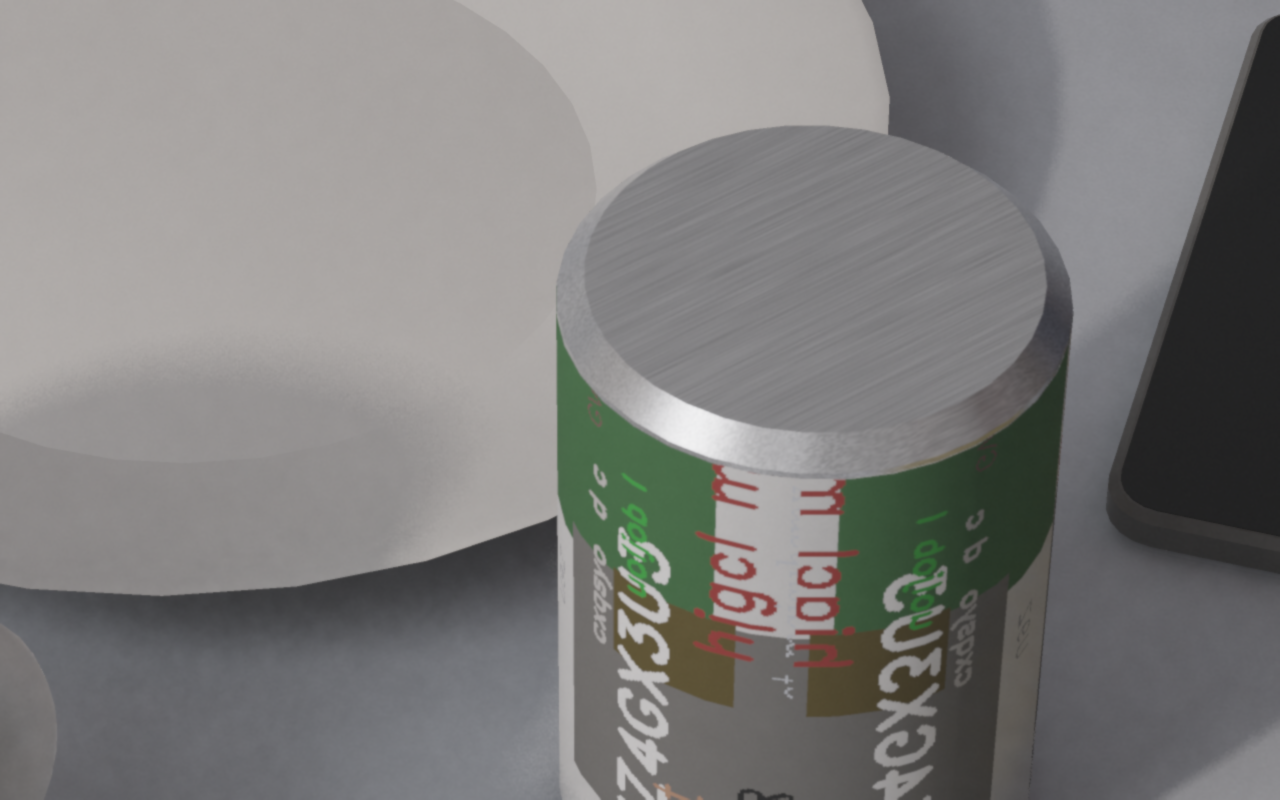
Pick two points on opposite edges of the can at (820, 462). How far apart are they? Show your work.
Actual span ≈ 7.2 cm
Edge pixels: (557, 462), (1059, 462)
Apparent span = 1059 − 557 = 502 px
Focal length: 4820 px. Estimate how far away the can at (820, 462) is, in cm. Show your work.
Depth = focal length × actual span ÷ apparent span = 4820 × 7.2 ÷ 502 = 69.1 cm
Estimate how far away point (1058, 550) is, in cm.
80.3
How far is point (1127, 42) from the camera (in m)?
0.901
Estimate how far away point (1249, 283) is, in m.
0.839
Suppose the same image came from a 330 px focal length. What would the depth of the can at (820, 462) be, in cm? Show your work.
Depth = focal length × actual span ÷ apparent span = 330 × 7.2 ÷ 502 = 4.7 cm
